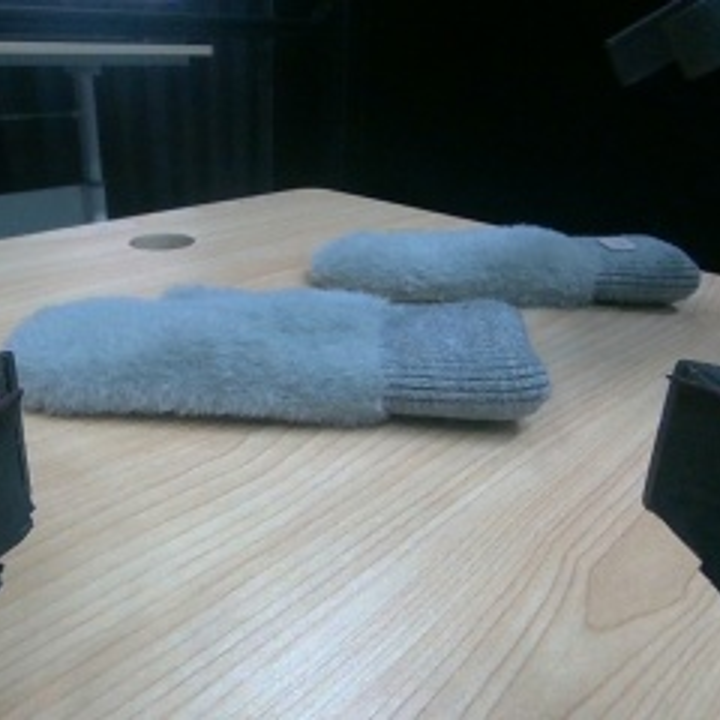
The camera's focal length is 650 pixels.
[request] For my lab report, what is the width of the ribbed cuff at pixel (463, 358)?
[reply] approx. 5.9cm
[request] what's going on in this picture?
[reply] two fuzzy blue-grey mittens with ribbed cuffs are lying on a light wooden table, with dark gripper parts at the edges.
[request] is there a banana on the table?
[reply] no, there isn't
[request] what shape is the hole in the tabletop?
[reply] it's round, though it looks like an oval from this angle.
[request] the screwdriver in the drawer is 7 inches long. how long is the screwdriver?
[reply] the screwdriver is 7 inches long.
